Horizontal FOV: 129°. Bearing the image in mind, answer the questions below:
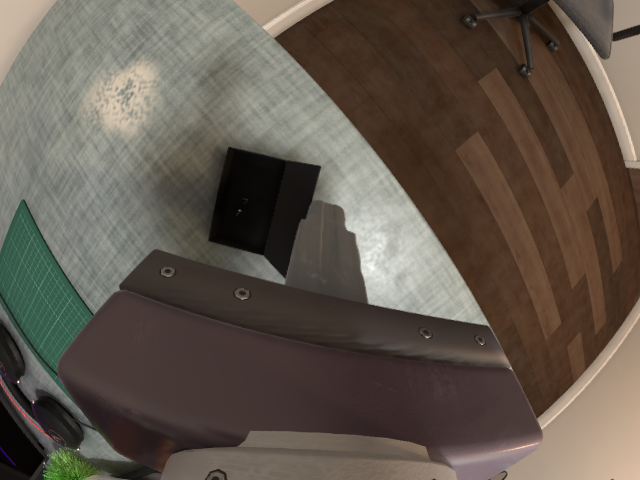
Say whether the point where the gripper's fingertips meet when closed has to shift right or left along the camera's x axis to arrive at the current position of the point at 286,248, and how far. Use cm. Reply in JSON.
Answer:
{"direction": "left", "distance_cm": 2.6}

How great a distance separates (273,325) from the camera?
62 millimetres

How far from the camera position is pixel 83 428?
306 millimetres

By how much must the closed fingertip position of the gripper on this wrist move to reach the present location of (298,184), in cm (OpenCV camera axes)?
(-1.7, -2.5, 0.8)

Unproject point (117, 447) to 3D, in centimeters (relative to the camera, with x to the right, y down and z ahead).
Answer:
(-5.2, 5.4, 4.6)

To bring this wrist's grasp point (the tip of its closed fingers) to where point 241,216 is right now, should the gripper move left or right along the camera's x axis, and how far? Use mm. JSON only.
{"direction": "left", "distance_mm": 70}

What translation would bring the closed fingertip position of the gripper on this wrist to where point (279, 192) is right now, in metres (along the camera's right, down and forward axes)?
(-0.034, -0.024, 0.033)

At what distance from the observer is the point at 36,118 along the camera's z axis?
0.653 feet

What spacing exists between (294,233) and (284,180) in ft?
0.159

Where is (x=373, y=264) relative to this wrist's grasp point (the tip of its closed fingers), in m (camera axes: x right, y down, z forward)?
(0.046, 0.036, 0.069)

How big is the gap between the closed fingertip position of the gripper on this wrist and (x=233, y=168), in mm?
100

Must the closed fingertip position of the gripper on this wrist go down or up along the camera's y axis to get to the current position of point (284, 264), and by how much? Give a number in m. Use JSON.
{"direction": "down", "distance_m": 0.031}

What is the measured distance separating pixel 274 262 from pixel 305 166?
75mm

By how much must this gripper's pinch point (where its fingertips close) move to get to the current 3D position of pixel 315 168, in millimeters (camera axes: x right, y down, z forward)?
(-5, -32, -8)

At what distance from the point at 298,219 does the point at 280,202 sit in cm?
3.5

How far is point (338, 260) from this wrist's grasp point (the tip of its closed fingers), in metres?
0.072

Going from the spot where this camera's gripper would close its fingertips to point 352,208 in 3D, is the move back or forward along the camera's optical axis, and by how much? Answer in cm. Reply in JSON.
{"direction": "forward", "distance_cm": 5.7}

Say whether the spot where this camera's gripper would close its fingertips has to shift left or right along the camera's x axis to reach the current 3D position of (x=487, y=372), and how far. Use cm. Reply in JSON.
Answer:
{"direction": "right", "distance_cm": 4.3}

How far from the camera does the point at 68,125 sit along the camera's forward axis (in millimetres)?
207

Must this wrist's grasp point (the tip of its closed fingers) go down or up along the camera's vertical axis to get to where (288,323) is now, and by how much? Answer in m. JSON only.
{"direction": "down", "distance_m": 0.033}
